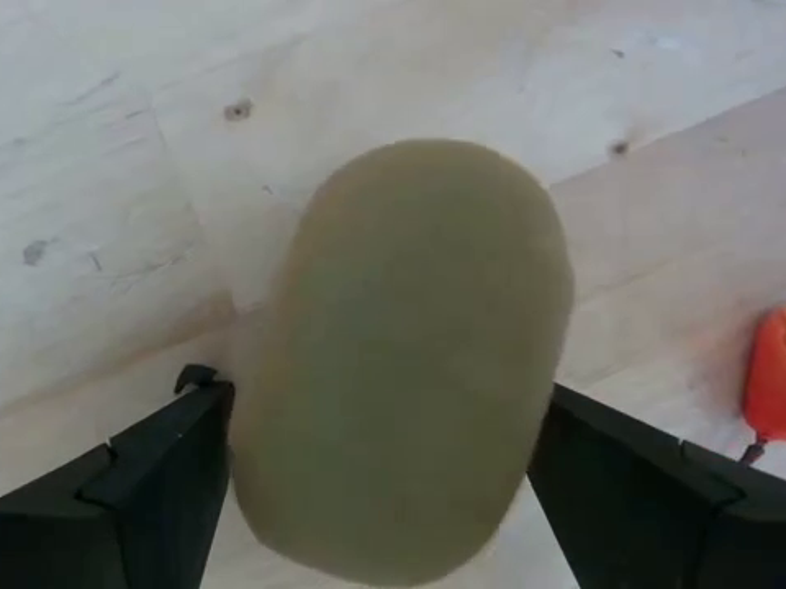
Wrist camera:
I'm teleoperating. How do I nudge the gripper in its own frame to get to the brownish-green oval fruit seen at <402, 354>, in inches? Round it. Right 0 inches / up 1 inch / back 1 inch.
